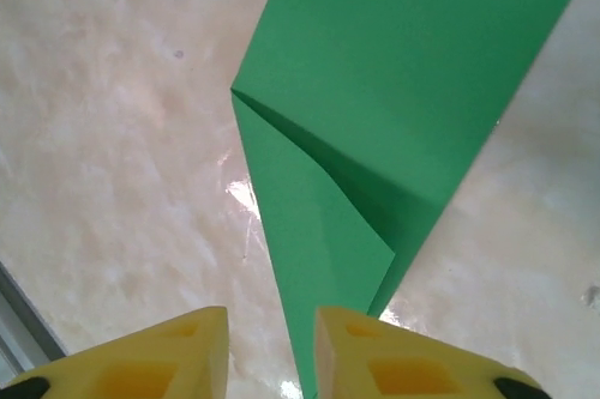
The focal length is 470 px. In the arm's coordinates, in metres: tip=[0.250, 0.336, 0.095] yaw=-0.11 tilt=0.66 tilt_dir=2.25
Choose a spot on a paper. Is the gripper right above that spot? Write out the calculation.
Paper: pixel (414, 61)
Where the gripper would land: (385, 248)
Gap right in the picture ≈ 0.011 m
Gap up in the picture ≈ 0.066 m
Picture right, in the arm's axes = (cos(yaw), sin(yaw)) = (cos(-0.11), sin(-0.11)) = (0.994, -0.110)
Picture up, in the arm's axes = (-sin(yaw), cos(yaw)) = (0.110, 0.994)
Move = gap right · picture right + gap up · picture up = 0.011 · (0.994, -0.110) + 0.066 · (0.110, 0.994) = (0.018, 0.064) m
Goal = tip + move = (0.250, 0.336) + (0.018, 0.064) = (0.268, 0.400) m
Length of the move = √(0.018² + 0.064²) = 0.066 m
Lined up (within 0.02 m)? 0.066 ≥ 0.02, so no
